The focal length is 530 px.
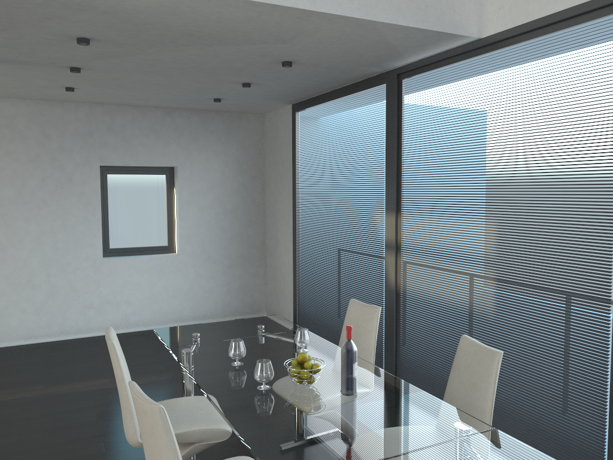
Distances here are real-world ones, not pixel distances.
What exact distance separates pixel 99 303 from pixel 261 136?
114 inches

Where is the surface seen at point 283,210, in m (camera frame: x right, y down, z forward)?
(-0.28, -0.24, 6.54)

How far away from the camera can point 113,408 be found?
13.6ft

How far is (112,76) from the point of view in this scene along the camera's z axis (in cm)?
466

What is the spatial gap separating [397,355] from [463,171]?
168cm

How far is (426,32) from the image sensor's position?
3.40 m

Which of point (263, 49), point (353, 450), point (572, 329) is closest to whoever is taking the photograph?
point (353, 450)

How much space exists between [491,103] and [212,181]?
13.3 ft

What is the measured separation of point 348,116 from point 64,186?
332 cm

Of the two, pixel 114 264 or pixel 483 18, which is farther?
pixel 114 264

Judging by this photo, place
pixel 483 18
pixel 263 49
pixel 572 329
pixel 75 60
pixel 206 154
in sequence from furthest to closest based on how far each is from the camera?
pixel 206 154, pixel 75 60, pixel 263 49, pixel 483 18, pixel 572 329

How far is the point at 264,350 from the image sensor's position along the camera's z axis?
320 centimetres

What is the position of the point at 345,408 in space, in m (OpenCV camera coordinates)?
(0.17, 0.79, 2.34)

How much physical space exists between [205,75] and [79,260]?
2.85 meters

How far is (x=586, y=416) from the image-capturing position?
2.97 metres

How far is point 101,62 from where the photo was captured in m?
4.16

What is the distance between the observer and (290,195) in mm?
6355

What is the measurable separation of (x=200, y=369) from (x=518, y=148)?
2.33 m

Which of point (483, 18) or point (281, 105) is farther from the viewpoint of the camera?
point (281, 105)

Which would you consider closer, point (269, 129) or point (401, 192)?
point (401, 192)

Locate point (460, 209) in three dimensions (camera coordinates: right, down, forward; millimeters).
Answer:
(1094, -147, 3783)

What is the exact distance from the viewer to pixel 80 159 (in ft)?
19.9

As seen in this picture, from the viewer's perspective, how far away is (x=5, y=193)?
18.9ft
